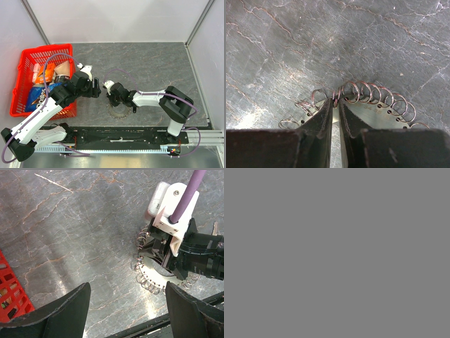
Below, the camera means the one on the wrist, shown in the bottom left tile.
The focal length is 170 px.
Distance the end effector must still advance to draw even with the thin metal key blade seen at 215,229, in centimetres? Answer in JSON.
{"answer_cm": 22.9}
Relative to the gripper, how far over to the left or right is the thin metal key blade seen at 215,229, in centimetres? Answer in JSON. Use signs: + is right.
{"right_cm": 19.9}
